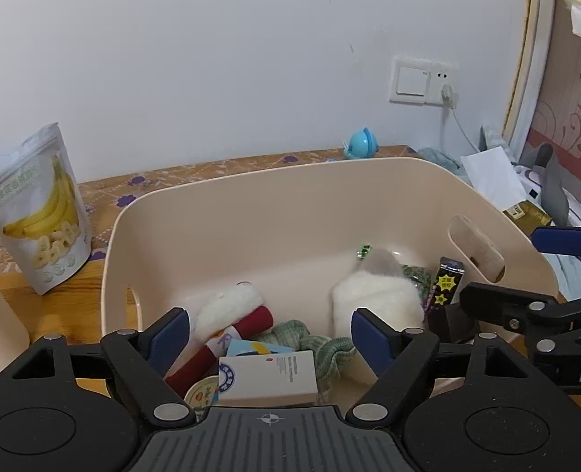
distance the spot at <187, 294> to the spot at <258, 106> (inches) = 13.1
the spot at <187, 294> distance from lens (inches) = 12.0
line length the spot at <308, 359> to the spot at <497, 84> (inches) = 30.3
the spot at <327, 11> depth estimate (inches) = 17.2
